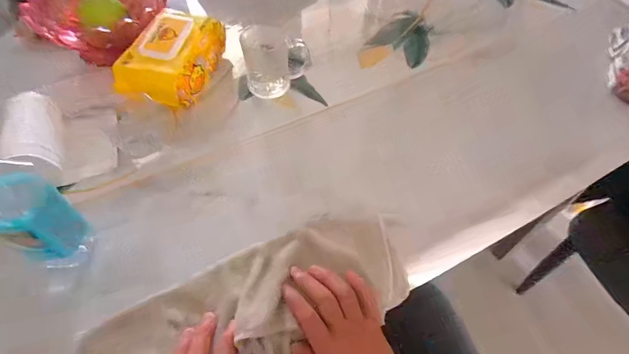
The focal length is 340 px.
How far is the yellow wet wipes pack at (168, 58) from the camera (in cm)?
54.3
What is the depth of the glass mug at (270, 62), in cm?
55.1
